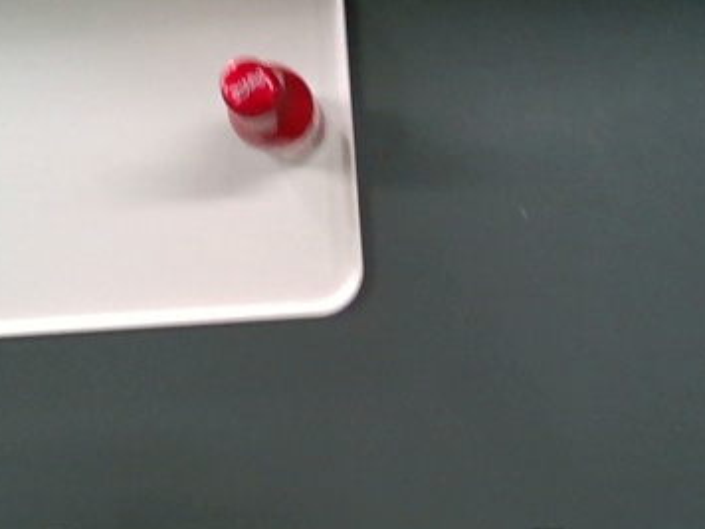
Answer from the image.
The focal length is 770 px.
distance camera pixel 476,369
[A] 31 cm
[B] 17 cm
[C] 106 cm
[D] 57 cm
=> [D] 57 cm
is pixel 553,145 further away than 100 cm from cam
[A] Yes
[B] No
=> [B] No
Need depth of pixel 488,266 from the camera.
[A] 57 cm
[B] 32 cm
[C] 18 cm
=> [A] 57 cm
What's the depth to pixel 468,308?
[A] 26 cm
[B] 5 cm
[C] 57 cm
[D] 12 cm
=> [C] 57 cm
Based on this photo, what's the distance between pixel 496,157 and pixel 488,266?
[A] 4 cm
[B] 8 cm
=> [B] 8 cm
